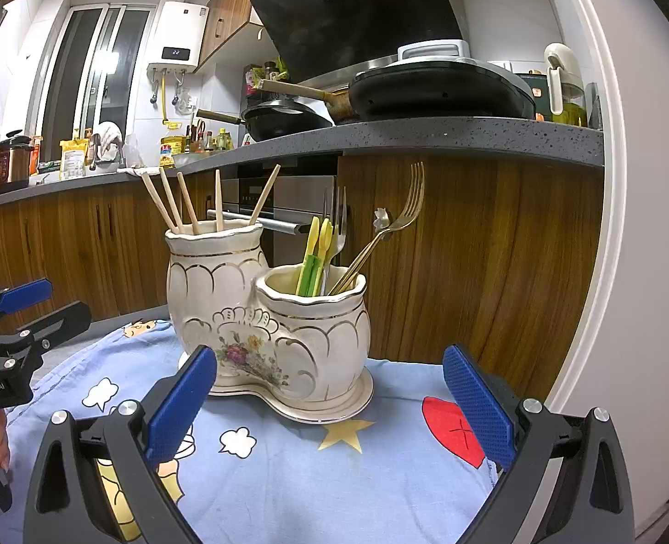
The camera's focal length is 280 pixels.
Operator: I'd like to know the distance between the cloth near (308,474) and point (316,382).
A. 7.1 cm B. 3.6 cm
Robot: A
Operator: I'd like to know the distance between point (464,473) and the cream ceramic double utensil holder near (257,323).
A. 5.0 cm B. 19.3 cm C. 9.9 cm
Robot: B
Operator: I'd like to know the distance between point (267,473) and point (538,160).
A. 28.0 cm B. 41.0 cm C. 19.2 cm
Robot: B
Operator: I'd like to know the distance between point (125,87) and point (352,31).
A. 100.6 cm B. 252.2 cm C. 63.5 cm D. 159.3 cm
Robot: D
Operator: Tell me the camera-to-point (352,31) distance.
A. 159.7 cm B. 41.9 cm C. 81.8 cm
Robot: C
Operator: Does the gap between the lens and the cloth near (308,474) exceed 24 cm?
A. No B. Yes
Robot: A
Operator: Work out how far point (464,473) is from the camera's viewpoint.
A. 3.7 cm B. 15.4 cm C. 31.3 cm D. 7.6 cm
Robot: B
